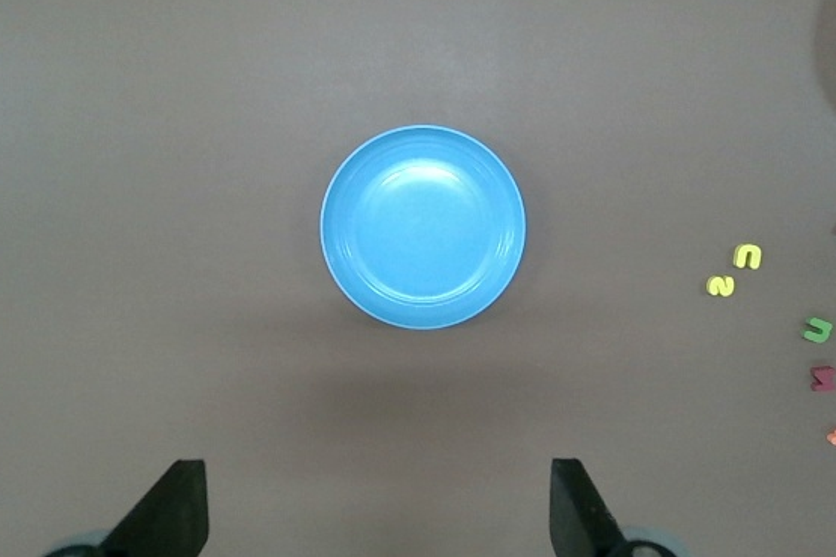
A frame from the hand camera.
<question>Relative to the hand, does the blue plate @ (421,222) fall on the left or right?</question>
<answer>right</answer>
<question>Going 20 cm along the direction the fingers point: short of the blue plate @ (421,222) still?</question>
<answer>Yes.</answer>
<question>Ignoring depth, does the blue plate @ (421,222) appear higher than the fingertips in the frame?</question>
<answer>Yes.</answer>
